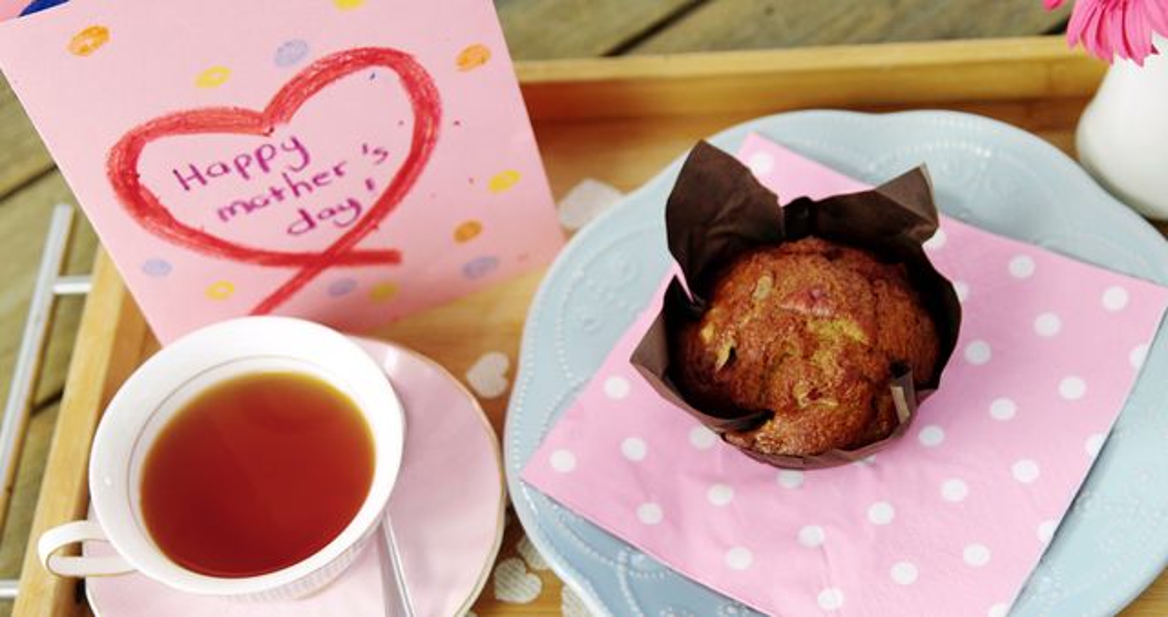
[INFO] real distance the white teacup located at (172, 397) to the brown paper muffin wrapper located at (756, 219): 18.1 cm
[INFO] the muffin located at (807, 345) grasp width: 7.5 cm
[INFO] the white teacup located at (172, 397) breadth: 11.3 cm
